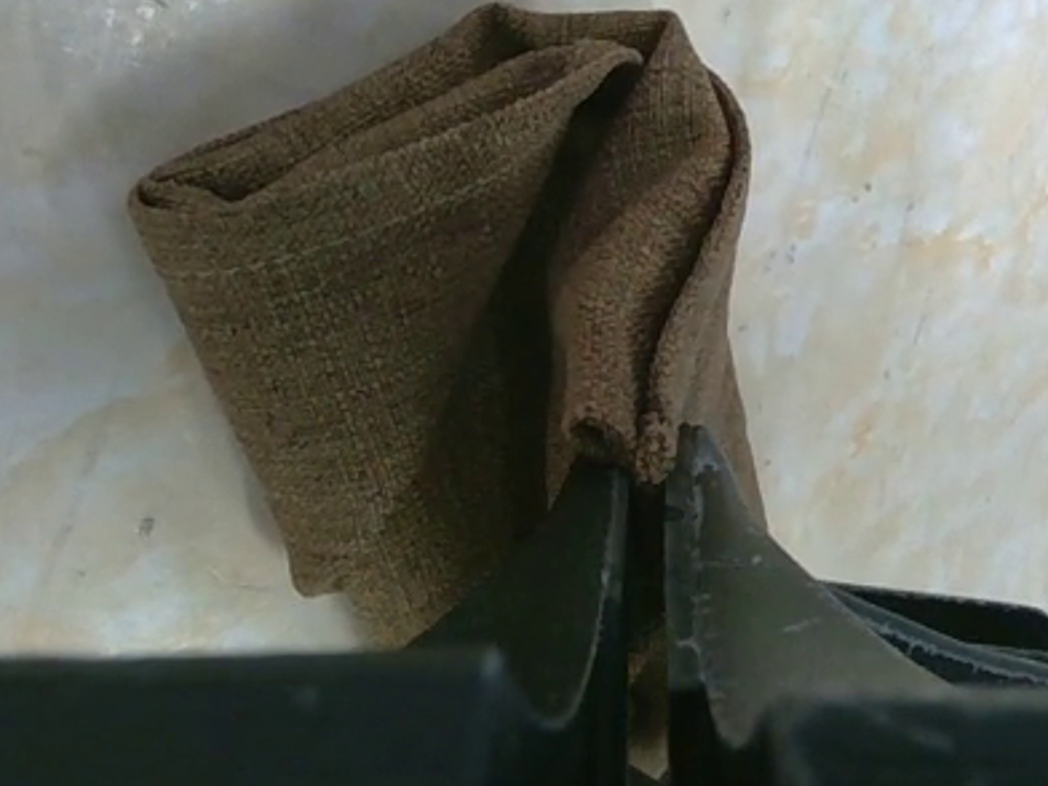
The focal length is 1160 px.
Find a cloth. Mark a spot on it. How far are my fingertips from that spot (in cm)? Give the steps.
Where the fingertips would meet: pixel (655, 455), depth ≈ 14.9 cm
Cloth: pixel (442, 249), depth ≈ 14.6 cm
Forward = object depth − fingertip depth = 14.6 − 14.9 = -0.3 cm
Right of the fingertips ≈ -2.7 cm
Down from the fingertips ≈ -2.6 cm
Distance = √(forward² + right² + down²) = √((-0.3)² + (-2.7)² + (-2.6)²) = 3.8 cm
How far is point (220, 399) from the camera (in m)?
0.151
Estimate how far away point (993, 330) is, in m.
0.346
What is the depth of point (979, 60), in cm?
28.5
